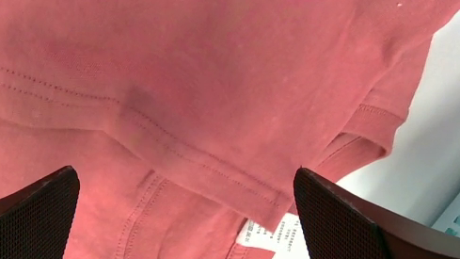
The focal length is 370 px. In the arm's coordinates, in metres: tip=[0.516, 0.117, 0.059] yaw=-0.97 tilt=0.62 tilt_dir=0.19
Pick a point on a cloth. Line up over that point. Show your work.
Cloth: pixel (185, 54)
Going straight down, the gripper lands at: (166, 146)
Error right in the picture ≈ 0.009 m
Error up in the picture ≈ 0.043 m
Picture right, in the arm's axes = (cos(yaw), sin(yaw)) = (cos(-0.97), sin(-0.97)) = (0.565, -0.825)
Picture up, in the arm's axes = (-sin(yaw), cos(yaw)) = (0.825, 0.565)
Move = error right * picture right + error up * picture up = 0.009 * (0.565, -0.825) + 0.043 * (0.825, 0.565) = (0.041, 0.017) m
Goal = tip + move = (0.516, 0.117) + (0.041, 0.017) = (0.557, 0.134) m
Length of the move = sqrt(0.041^2 + 0.017^2) = 0.044 m
Lined up before moving (within 0.02 m)? 0.044 >= 0.02, so no
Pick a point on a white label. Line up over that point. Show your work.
White label: pixel (288, 235)
Going straight down, the gripper lands at: (166, 146)
Error right in the picture ≈ 0.074 m
Error up in the picture ≈ -0.065 m
Picture right, in the arm's axes = (cos(yaw), sin(yaw)) = (cos(-0.97), sin(-0.97)) = (0.565, -0.825)
Picture up, in the arm's axes = (-sin(yaw), cos(yaw)) = (0.825, 0.565)
Move = error right * picture right + error up * picture up = 0.074 * (0.565, -0.825) + (-0.065) * (0.825, 0.565) = (-0.012, -0.098) m
Goal = tip + move = (0.516, 0.117) + (-0.012, -0.098) = (0.504, 0.019) m
Length of the move = sqrt((-0.012)^2 + (-0.098)^2) = 0.099 m
Lined up before moving (within 0.02 m)? 0.099 >= 0.02, so no
